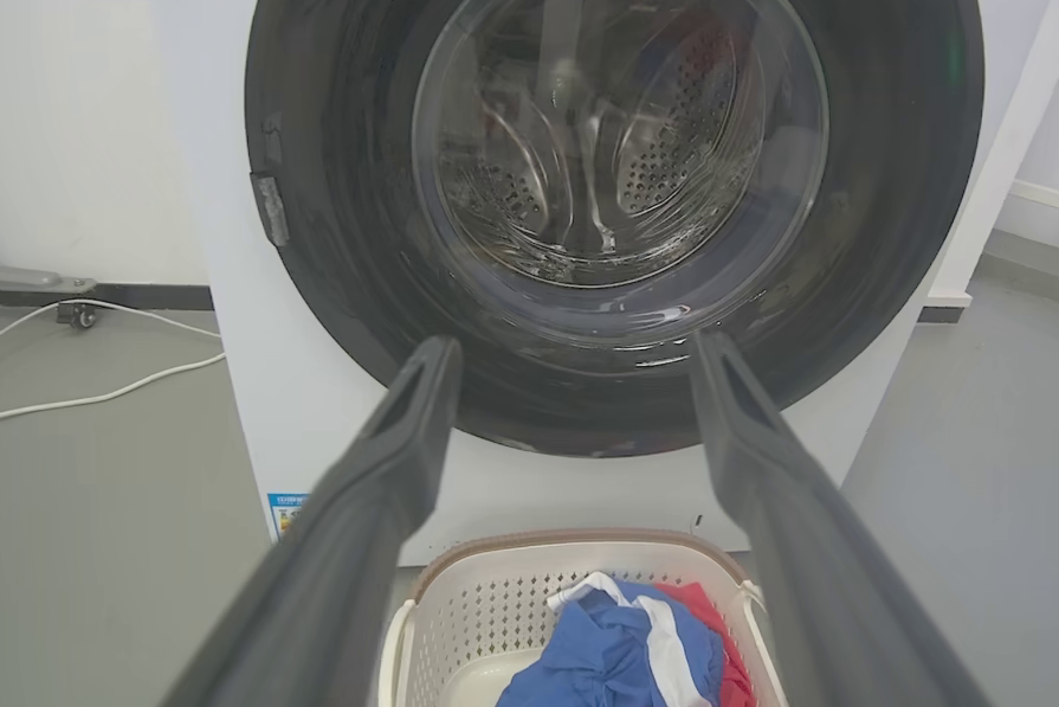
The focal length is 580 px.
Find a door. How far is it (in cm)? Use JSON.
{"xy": [346, 78], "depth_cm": 35.4}
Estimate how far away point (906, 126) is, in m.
0.394
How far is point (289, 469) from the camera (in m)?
0.530
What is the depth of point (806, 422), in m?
0.579
